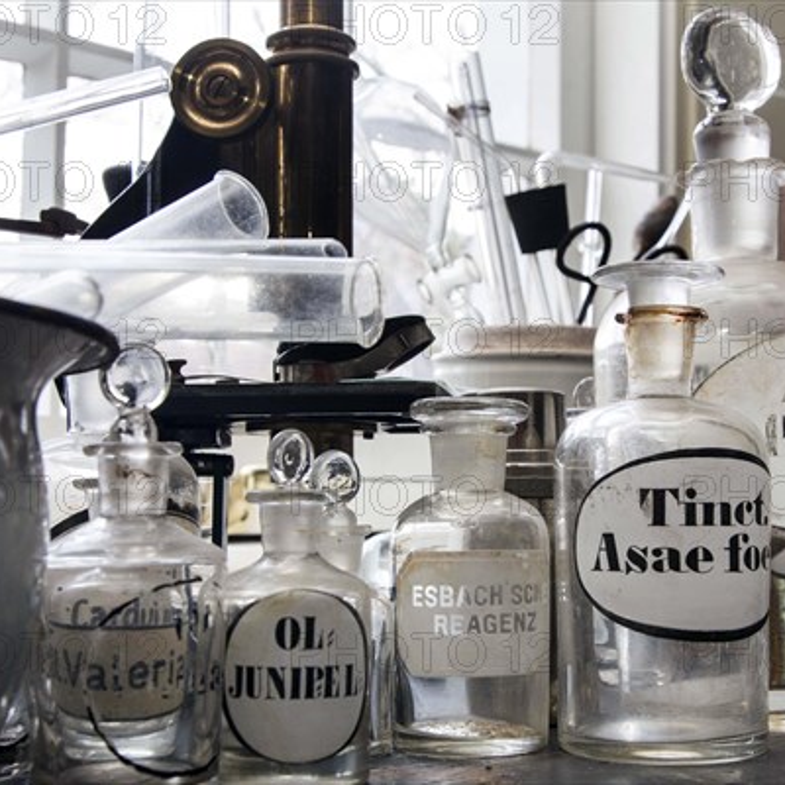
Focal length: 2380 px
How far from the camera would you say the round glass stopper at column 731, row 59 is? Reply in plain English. Close to 1.049 m.
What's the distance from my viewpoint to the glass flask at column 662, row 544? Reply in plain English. 0.891 m, roughly.
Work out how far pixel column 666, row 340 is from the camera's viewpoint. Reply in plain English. That's 0.921 m.
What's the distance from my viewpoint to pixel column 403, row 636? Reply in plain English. I'd estimate 0.915 m.
